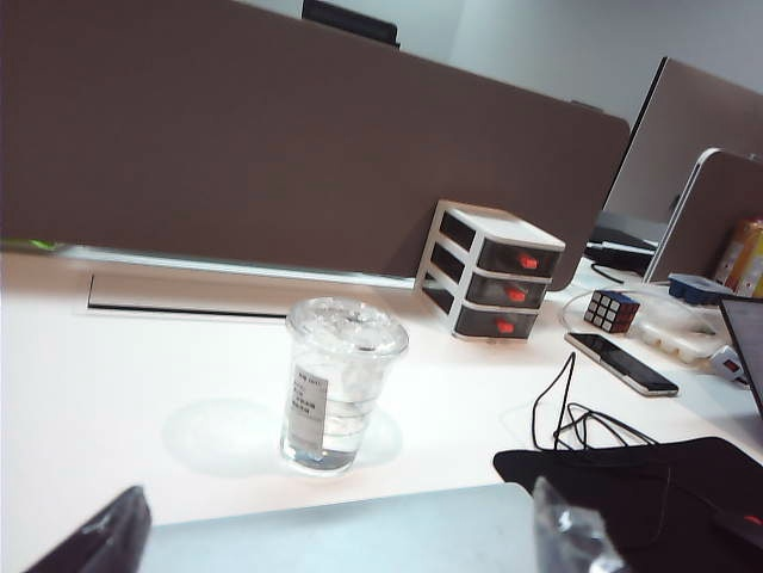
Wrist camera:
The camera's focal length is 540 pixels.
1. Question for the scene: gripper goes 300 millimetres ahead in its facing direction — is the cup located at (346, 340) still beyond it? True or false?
False
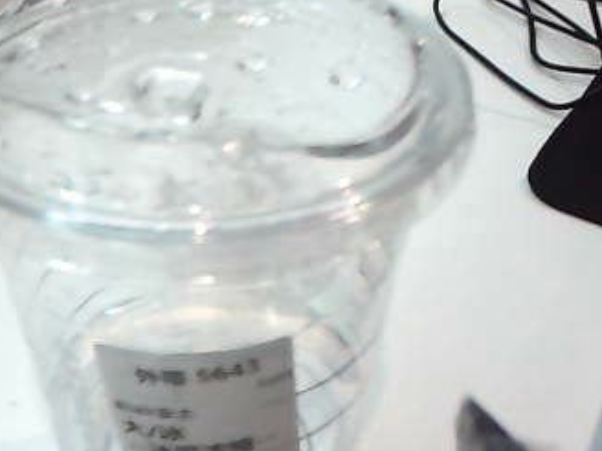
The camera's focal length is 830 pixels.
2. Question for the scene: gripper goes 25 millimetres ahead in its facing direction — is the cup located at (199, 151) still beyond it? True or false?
True
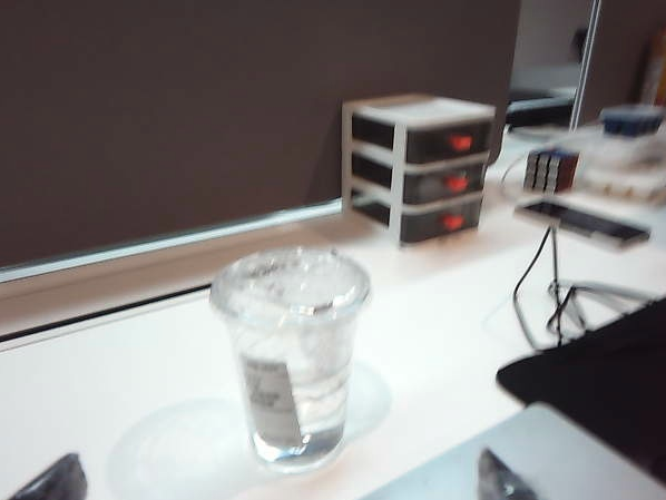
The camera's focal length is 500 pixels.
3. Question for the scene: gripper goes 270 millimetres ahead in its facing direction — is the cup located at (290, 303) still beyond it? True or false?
False
